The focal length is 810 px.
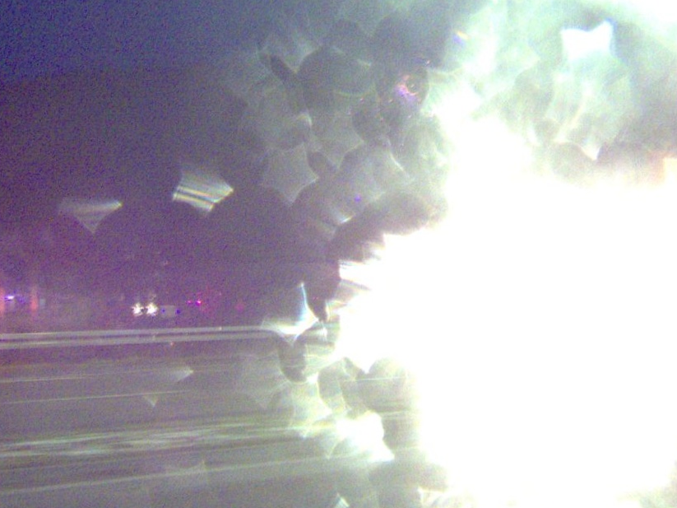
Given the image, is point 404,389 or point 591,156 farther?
point 591,156

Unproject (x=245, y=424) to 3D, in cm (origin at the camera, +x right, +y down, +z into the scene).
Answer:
(-94, 164, 801)

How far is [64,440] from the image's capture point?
285 inches

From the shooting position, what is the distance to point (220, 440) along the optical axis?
7.49 meters

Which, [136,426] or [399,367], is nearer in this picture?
[136,426]

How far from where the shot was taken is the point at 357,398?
1018 cm

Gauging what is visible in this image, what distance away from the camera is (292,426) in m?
8.12

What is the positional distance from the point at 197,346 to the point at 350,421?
1277 centimetres

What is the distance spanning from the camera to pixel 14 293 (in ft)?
69.9

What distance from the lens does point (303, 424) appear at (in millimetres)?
8227

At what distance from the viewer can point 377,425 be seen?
8.48m

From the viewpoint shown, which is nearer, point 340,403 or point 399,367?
point 340,403

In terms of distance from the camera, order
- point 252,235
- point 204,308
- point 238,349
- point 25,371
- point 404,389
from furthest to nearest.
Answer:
1. point 252,235
2. point 204,308
3. point 238,349
4. point 25,371
5. point 404,389

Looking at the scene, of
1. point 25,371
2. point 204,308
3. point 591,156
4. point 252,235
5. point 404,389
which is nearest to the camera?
point 404,389

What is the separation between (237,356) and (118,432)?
1153cm

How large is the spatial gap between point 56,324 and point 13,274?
233cm

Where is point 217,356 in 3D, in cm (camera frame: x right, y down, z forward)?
(-290, 232, 1890)

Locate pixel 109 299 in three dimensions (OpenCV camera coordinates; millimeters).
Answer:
(-6017, 1137, 20842)

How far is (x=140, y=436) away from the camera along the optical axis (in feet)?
24.2

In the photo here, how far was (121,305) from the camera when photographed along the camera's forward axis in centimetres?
2122

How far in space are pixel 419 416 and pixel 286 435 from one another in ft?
6.09

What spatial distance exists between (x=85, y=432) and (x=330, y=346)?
49.3 ft

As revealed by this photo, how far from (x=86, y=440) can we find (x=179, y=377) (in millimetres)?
6506
